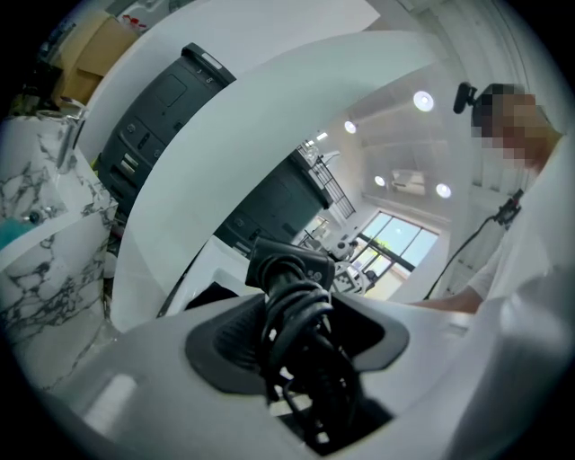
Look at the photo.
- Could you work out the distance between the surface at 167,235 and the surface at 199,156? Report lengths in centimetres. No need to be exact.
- 22 cm
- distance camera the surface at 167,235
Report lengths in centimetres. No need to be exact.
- 28 cm
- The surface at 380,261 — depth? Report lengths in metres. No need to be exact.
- 4.91 m
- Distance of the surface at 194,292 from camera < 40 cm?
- yes
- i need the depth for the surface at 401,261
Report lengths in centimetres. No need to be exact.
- 428 cm
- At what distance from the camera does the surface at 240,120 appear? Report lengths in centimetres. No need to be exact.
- 24 cm
